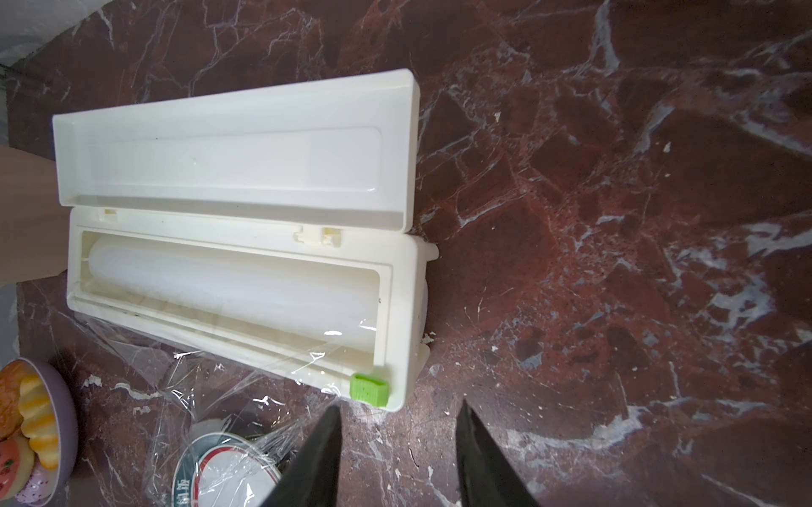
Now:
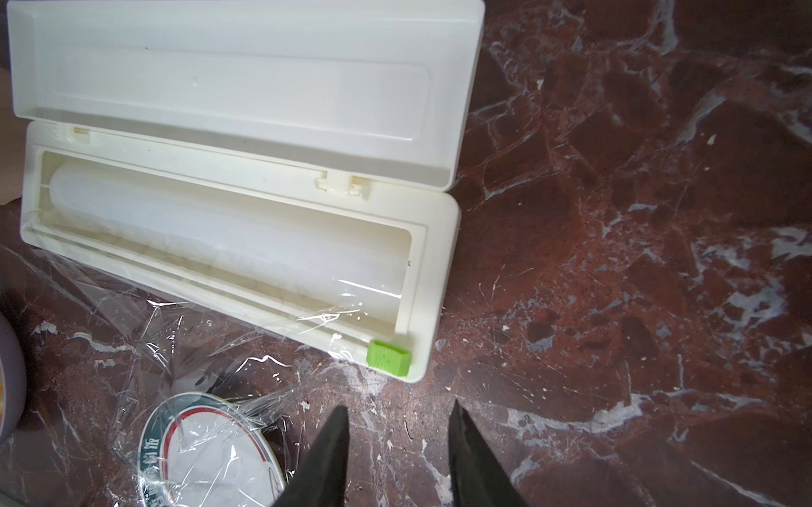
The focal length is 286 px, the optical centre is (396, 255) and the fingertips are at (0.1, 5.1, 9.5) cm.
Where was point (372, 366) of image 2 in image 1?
[355, 399]
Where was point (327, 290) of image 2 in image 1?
[315, 329]
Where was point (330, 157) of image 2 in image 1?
[306, 213]
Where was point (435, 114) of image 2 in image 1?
[387, 167]
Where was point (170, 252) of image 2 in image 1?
[184, 305]
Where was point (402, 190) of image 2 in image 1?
[367, 235]
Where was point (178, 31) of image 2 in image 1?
[180, 122]
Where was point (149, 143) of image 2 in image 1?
[162, 215]
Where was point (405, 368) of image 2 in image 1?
[384, 399]
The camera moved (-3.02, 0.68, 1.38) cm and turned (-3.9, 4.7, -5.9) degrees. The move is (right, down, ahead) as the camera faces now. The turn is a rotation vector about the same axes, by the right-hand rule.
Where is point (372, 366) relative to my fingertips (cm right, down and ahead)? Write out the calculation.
In image 1: (355, 399)
Lens distortion: small
With the camera's turn undone = (355, 399) rotated by (3.9, -4.7, 5.9) degrees = (319, 372)
Shift in x = 319 - 372 = -53 px
Pixels from centre = 319 - 396 = -77 px
Depth = (focal length * move right - pixels from centre * move ahead) / shift = (286 * (-3.02) - (-77) * 1.38) / (-53) = (-863.72 - (-106.26)) / (-53) = -757.46 / (-53) = 14.3 cm
Right of the camera ~ -1.2 cm
Down from the camera ~ 5.2 cm
Offset = (right, down, depth) - fingertips = (-1.2, 5.2, 14.3) - (0.1, 5.1, 9.5) = (-1.3, 0.1, 4.8) cm
If I closed now, would that point be between the fingertips? no
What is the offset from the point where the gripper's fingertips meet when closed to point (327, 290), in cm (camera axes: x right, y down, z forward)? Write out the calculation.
In image 1: (315, 329)
Lens distortion: small
With the camera's turn undone = (315, 329) rotated by (3.9, -4.7, 5.9) degrees = (284, 300)
Shift in x = 284 - 327 = -43 px
Pixels from centre = 284 - 396 = -112 px
Depth = (focal length * move right - pixels from centre * move ahead) / shift = (286 * (-3.02) - (-112) * 1.38) / (-43) = (-863.72 - (-154.56)) / (-43) = -709.16 / (-43) = 16.5 cm
Right of the camera = (x - centre x) * depth / focal length = (327 - 396) * 16.5 / 286 = -4.0 cm
Down from the camera = (y - centre y) * depth / focal length = (290 - 255) * 16.5 / 286 = 2.0 cm
Offset = (right, down, depth) - fingertips = (-4.0, 2.0, 16.5) - (0.1, 5.1, 9.5) = (-4.1, -3.1, 7.0) cm
If I closed now, would that point be between the fingertips? no
